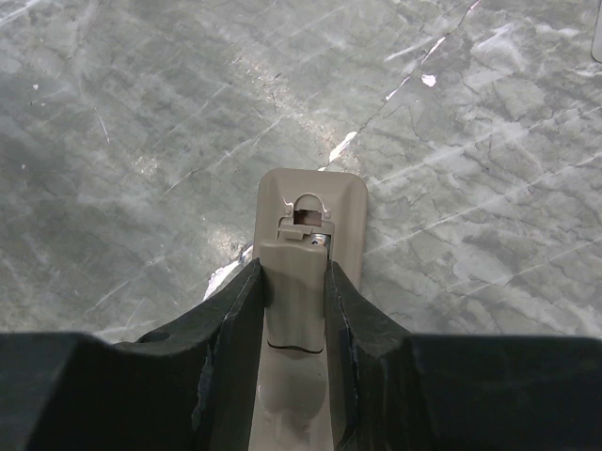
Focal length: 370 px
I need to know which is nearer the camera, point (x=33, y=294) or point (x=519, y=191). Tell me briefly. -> Point (x=519, y=191) sits closer.
